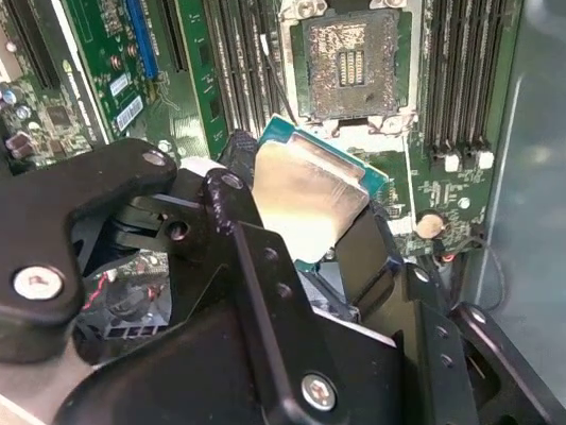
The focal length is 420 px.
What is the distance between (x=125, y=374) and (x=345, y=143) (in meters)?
0.222

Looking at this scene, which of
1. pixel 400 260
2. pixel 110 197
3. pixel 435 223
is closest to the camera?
pixel 110 197

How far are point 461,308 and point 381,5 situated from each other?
0.173 meters

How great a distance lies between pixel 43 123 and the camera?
0.265 meters

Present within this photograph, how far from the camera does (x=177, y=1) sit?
0.651ft

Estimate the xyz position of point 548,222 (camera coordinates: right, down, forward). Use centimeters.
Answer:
(13.9, 0.5, 22.0)

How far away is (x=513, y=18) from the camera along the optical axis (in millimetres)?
226

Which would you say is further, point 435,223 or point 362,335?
point 435,223

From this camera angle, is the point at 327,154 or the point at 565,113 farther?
the point at 565,113

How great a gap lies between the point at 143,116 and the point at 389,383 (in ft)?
0.654

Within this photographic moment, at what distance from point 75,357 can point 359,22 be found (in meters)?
0.219

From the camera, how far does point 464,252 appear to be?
0.330 metres

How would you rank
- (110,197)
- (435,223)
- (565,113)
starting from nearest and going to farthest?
(110,197) < (565,113) < (435,223)

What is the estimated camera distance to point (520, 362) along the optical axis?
0.341ft

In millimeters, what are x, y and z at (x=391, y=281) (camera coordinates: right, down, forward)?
(32, 20, 123)

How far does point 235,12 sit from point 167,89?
0.061 m

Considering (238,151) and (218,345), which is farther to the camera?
(238,151)

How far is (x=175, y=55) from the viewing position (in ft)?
0.767

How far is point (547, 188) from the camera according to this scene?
21.9 cm

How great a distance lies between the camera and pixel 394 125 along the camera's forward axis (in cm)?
25.6

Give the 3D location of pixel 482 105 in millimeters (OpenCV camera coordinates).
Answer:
(118, -63, 250)

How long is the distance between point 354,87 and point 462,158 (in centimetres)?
8.0

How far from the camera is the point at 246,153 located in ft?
0.441
